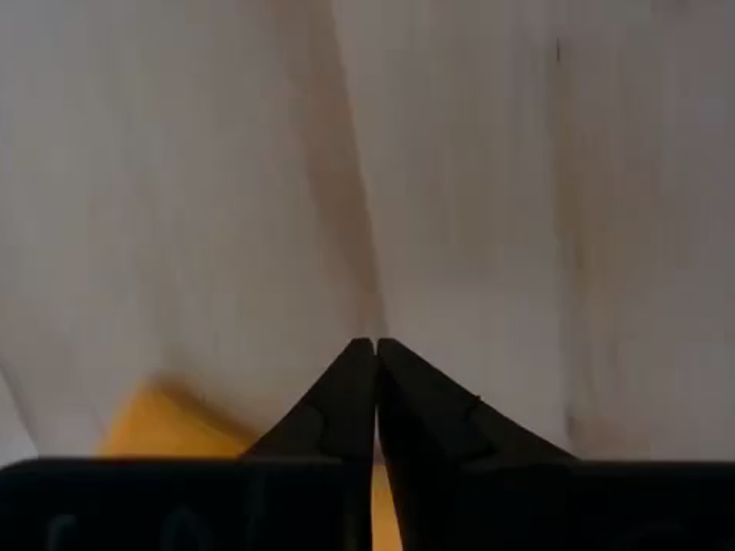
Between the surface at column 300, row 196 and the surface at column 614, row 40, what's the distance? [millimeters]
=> 83
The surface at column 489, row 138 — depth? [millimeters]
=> 125
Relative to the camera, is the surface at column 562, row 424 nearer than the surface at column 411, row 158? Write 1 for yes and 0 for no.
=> 0
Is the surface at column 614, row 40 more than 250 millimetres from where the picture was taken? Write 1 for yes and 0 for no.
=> 0
